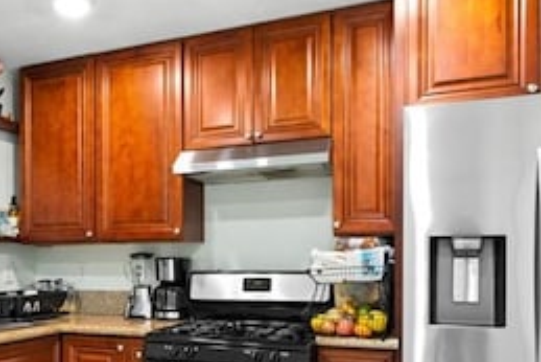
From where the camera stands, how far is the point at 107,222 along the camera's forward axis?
359cm

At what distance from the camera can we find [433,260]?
2550 mm

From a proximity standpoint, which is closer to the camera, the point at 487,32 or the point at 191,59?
the point at 487,32

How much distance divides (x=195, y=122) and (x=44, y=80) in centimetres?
107

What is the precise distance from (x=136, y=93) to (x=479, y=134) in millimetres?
1908

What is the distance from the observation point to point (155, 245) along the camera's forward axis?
385 cm

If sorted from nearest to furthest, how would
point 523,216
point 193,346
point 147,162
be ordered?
point 523,216 → point 193,346 → point 147,162

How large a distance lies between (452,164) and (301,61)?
111 centimetres

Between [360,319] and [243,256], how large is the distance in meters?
0.93

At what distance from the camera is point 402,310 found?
8.53 ft

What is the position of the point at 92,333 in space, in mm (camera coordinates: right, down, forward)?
(-925, 792, 3130)

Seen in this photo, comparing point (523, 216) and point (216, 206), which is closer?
point (523, 216)

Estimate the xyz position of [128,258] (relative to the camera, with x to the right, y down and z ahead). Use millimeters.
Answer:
(-898, 484, 3866)

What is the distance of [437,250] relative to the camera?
2562 millimetres

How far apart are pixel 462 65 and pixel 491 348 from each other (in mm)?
1116

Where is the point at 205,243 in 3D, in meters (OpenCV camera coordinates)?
(-0.39, 0.37, 3.74)

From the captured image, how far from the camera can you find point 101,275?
391 centimetres

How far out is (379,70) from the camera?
10.7ft

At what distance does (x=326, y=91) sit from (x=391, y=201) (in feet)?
2.11

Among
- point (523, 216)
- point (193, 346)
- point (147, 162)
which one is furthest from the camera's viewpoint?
point (147, 162)

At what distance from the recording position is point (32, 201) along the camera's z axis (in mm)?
3759

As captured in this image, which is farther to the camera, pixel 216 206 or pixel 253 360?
pixel 216 206

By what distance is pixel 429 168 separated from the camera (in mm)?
2587
